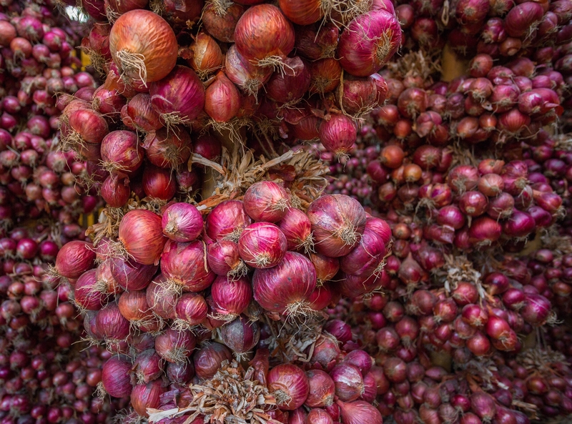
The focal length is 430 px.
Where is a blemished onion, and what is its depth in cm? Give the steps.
Location: (143, 46)
Edge pixels: (125, 13), (161, 79)
Size in pixels = sqrt((161 - 125)^2 + (79 - 13)^2) = 75 px
Physical size: about 5.9 cm
Depth = focal length * physical size / size in pixels = 430 * 5.9 / 75 = 33.8 cm
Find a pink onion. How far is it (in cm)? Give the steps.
Location: (285, 284)
Edge pixels: (258, 302), (312, 266)
Size in pixels = sqrt((312 - 258)^2 + (302 - 266)^2) = 65 px
Physical size: about 5.6 cm
Depth = focal length * physical size / size in pixels = 430 * 5.6 / 65 = 37.0 cm
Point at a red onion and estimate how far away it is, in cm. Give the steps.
Location: (369, 42)
Edge pixels: (344, 69), (393, 14)
Size in pixels = sqrt((393 - 344)^2 + (69 - 14)^2) = 74 px
Physical size: about 6.5 cm
Depth = focal length * physical size / size in pixels = 430 * 6.5 / 74 = 37.8 cm
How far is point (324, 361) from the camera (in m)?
0.461
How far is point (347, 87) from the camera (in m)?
0.406
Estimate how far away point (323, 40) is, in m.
0.369
